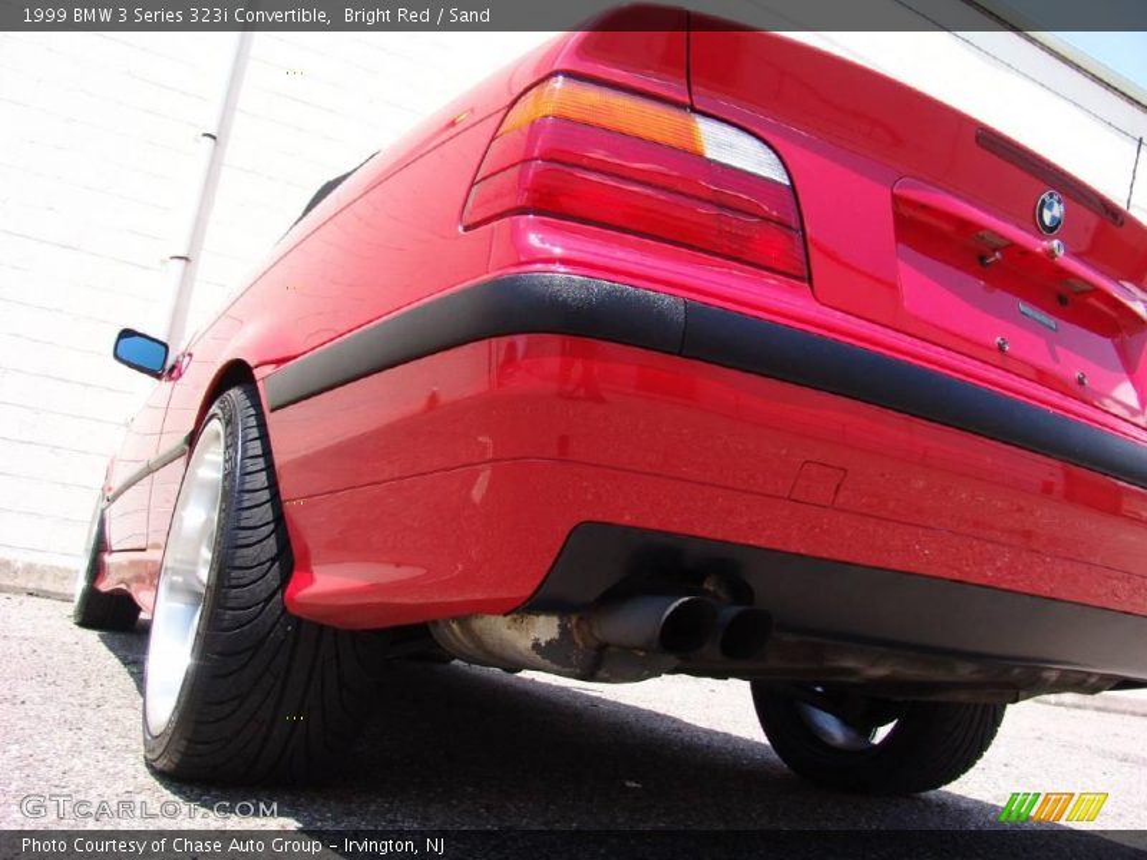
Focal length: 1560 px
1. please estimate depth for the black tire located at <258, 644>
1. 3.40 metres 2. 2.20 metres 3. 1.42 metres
2
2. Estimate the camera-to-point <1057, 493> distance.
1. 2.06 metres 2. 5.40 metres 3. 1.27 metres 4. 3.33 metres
1
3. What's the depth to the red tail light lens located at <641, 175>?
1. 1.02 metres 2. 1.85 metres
2
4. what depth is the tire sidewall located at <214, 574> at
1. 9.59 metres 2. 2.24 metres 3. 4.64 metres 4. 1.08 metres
2
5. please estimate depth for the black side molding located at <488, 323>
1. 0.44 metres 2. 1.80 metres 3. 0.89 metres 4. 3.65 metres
2
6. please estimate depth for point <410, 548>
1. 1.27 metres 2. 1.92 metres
2
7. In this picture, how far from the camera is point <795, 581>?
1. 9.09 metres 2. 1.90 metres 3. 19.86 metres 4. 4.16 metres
2
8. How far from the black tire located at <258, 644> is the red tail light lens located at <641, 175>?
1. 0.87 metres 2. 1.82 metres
1
